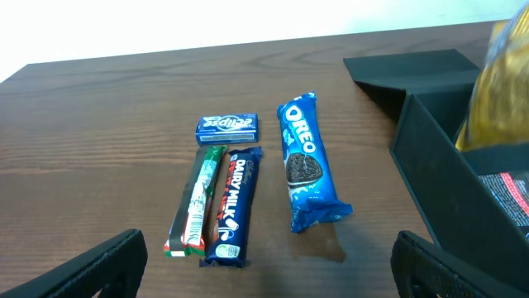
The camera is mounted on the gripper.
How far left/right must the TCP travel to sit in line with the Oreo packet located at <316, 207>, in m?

right by 0.043 m

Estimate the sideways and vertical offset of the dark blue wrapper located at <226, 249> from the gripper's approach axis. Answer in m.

left by 0.033 m, down by 0.102 m

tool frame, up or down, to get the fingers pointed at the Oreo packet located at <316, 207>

down

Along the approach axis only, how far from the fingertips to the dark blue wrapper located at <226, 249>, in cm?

9.5 cm

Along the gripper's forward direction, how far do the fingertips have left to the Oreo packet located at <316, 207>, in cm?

11.4 cm

